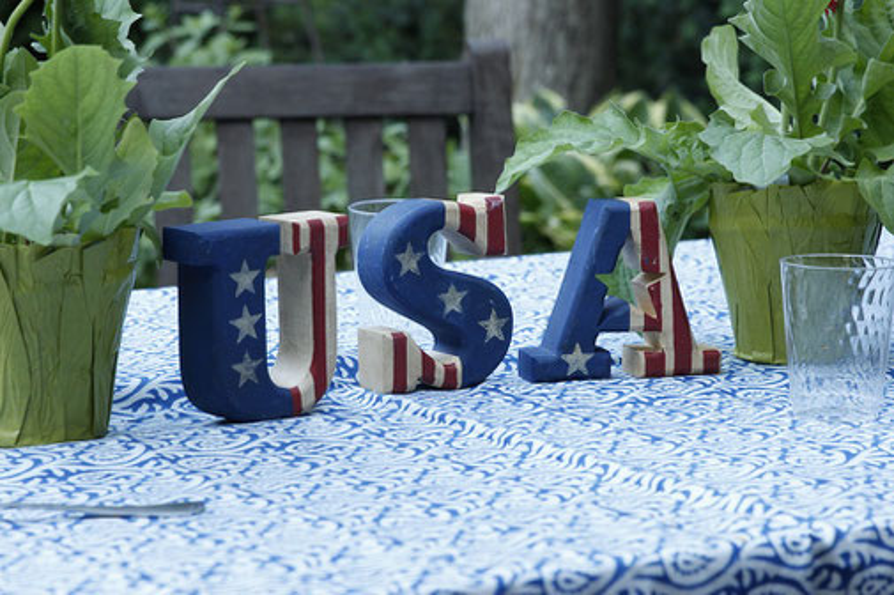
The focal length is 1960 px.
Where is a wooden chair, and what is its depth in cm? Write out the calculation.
Location: (358, 117)
Endpoints: (138, 114), (510, 121)
Span in the image = √((510 − 138)² + (121 − 114)²) = 372 px
Physical span ≈ 49.2 cm
Depth = focal length × physical span ÷ span in the image = 1960 × 49.2 ÷ 372 = 259.2 cm
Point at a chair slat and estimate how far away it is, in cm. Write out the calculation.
Location: (308, 91)
Endpoints: (128, 98), (468, 87)
Span in the image = √((468 − 128)² + (98 − 87)²) = 340 px
Physical span ≈ 44.5 cm
Depth = focal length × physical span ÷ span in the image = 1960 × 44.5 ÷ 340 = 256.5 cm
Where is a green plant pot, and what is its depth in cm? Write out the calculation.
Location: (776, 239)
Endpoints: (733, 353), (829, 183)
Span in the image = √((829 − 733)² + (353 − 183)²) = 195 px
Physical span ≈ 15.9 cm
Depth = focal length × physical span ÷ span in the image = 1960 × 15.9 ÷ 195 = 159.8 cm
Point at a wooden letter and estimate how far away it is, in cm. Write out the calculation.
Location: (243, 312)
Endpoints: (248, 420), (269, 216)
Span in the image = √((269 − 248)² + (420 − 216)²) = 205 px
Physical span ≈ 15.3 cm
Depth = focal length × physical span ÷ span in the image = 1960 × 15.3 ÷ 205 = 146.3 cm
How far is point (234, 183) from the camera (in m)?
2.544
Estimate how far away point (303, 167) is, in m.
2.550
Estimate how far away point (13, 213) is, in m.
1.265
